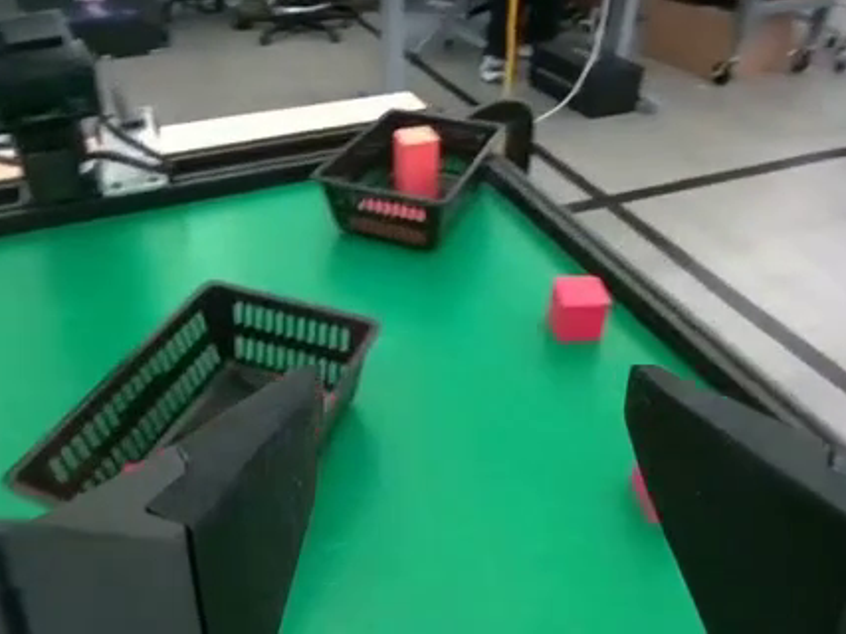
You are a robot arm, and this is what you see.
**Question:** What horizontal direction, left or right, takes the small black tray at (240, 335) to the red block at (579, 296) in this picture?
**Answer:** right

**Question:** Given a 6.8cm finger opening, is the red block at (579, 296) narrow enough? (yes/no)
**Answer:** yes

